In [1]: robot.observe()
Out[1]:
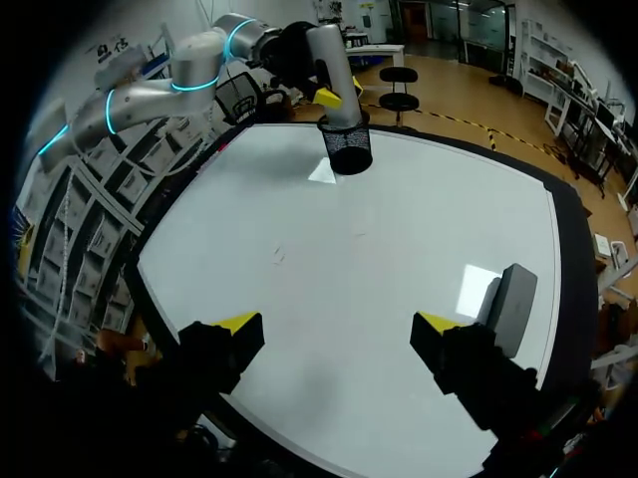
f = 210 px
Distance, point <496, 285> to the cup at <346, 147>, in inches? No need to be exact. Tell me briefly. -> Around 12 in, point to point.
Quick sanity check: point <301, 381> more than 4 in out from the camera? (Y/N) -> Y
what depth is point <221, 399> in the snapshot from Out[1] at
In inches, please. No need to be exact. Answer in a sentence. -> The camera is 8 in from point <221, 399> in the snapshot from Out[1].
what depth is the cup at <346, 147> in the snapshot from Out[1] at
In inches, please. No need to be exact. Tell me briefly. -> Around 13 in.
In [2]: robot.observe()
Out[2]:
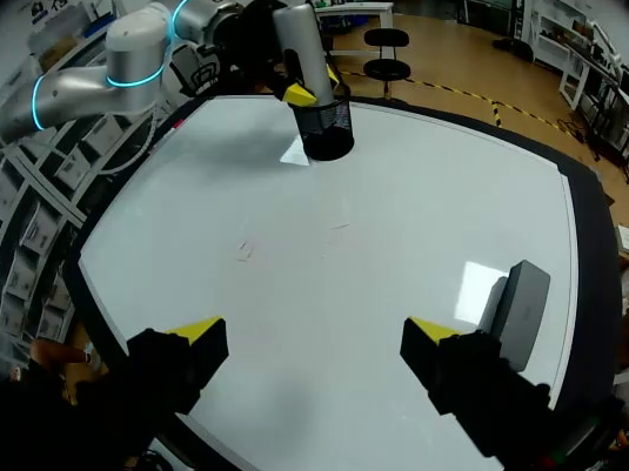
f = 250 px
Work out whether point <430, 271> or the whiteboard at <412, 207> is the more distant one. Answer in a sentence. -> The whiteboard at <412, 207> is more distant.
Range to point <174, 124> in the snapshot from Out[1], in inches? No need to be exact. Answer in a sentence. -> The depth is 48 in.
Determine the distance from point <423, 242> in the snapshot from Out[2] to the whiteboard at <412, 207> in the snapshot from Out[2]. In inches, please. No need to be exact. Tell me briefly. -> roughly 2 in
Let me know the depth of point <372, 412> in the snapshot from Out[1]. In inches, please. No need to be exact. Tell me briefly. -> About 7 in from the camera.
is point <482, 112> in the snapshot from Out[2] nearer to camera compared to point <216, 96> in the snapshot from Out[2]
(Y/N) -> N
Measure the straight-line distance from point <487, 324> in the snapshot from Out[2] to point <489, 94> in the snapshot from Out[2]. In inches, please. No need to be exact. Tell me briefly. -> Estimated: 97 in.
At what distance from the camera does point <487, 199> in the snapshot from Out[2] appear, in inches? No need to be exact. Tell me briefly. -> 11 in, roughly.
